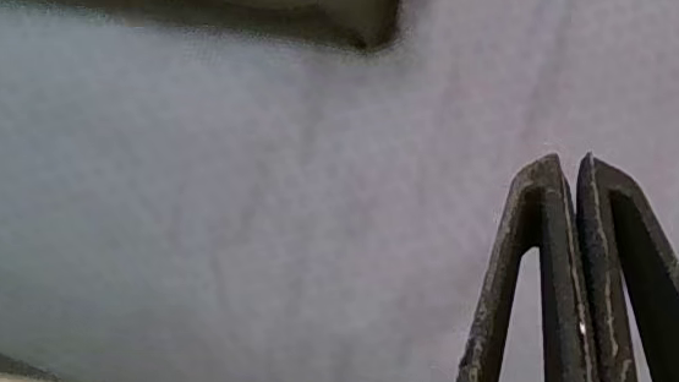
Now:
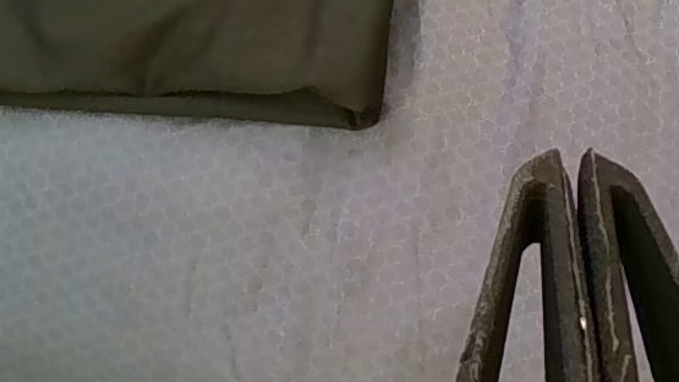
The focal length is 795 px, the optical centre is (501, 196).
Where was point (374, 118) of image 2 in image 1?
[385, 41]
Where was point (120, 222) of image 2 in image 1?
[102, 136]
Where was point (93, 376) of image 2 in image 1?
[73, 293]
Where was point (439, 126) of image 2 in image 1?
[455, 57]
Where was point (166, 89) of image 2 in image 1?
out of view
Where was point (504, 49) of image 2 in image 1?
out of view
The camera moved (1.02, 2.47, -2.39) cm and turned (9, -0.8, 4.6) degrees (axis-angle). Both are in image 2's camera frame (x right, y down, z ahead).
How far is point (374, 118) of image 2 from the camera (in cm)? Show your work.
Same point in image 1: (385, 41)
Lens distortion: small
Corrected for the turn = (385, 41) rotated by (-9, 0.8, -4.6) degrees = (391, 177)
Shift in y = 177 - 118 = 59 px
Pixels from centre = 177 - 196 = -19 px
Depth = (focal length * move down - pixels from centre * move ahead) / shift = (795 * 2.47 - (-19) * (-2.39)) / 59 = (1963.65 - 45.41) / 59 = 1918.24 / 59 = 32.5 cm
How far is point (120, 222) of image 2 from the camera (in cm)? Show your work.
Same point in image 1: (102, 136)
Lens distortion: small
Corrected for the turn = (102, 136) rotated by (-9, 0.8, -4.6) degrees = (116, 293)
Shift in y = 293 - 222 = 71 px
Pixels from centre = 293 - 196 = 97 px
Depth = (focal length * move down - pixels from centre * move ahead) / shift = (795 * 2.47 - 97 * (-2.39)) / 71 = (1963.65 - (-231.83)) / 71 = 2195.48 / 71 = 30.9 cm
